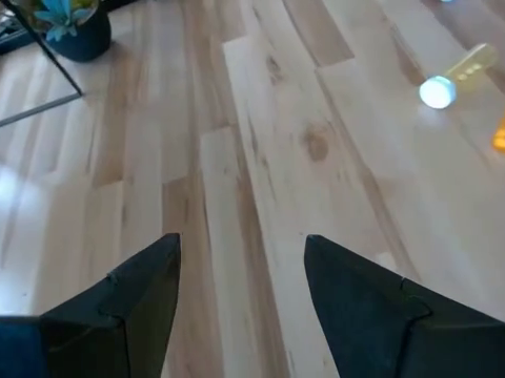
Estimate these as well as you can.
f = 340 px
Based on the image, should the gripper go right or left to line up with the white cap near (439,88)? right
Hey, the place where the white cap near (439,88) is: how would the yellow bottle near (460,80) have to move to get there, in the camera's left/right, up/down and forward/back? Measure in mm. 32 to the left / 14 down / 20 back
